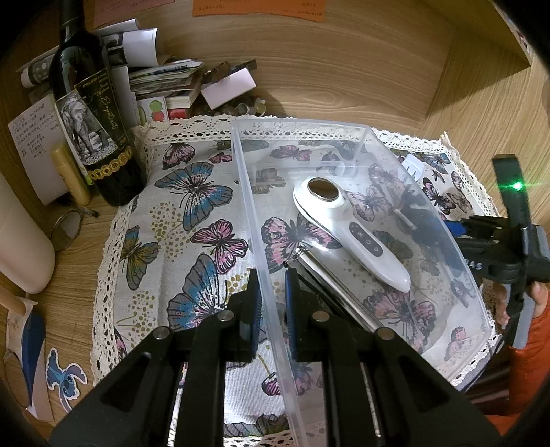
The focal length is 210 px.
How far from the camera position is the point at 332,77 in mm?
312

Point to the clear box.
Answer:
(426, 220)

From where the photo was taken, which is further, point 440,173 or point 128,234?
point 440,173

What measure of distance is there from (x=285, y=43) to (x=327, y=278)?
350 millimetres

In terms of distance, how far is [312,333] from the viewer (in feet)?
0.24

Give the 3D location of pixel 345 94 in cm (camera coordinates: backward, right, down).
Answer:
(-34.2, 13.8, -25.0)

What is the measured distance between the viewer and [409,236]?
8.53 inches

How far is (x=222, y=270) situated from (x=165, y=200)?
0.11 meters

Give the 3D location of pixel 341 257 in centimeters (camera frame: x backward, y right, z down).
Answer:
(-19.4, 6.4, 3.3)

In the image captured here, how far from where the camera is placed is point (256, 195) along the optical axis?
231 millimetres

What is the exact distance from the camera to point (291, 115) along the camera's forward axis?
0.37 m

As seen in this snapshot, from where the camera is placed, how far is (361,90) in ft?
1.11

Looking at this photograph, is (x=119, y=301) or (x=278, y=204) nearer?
(x=119, y=301)

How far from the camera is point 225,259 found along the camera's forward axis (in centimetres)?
17.9

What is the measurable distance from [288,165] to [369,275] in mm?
160

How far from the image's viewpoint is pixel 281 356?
0.09m

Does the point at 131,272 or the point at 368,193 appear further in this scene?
the point at 368,193

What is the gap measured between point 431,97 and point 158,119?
0.57 meters
